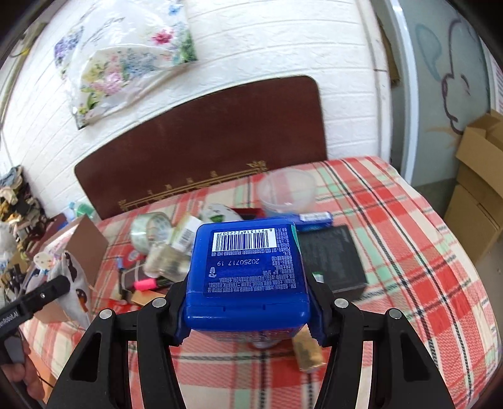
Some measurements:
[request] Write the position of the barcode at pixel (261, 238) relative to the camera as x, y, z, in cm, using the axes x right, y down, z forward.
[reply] 0.5, 1.1, 9.7
